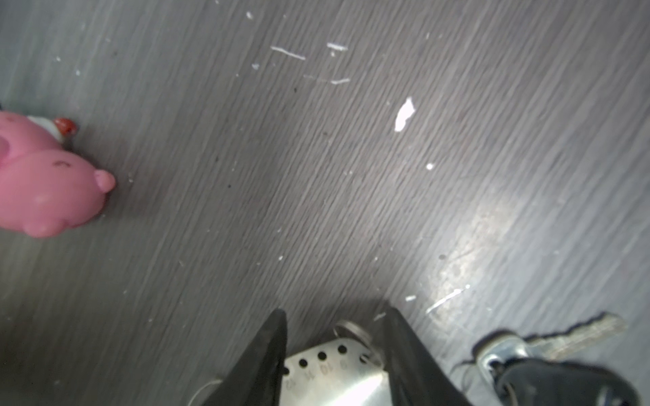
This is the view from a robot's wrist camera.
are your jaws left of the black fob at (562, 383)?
Yes.
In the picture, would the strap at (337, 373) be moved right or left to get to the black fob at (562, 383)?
Right.
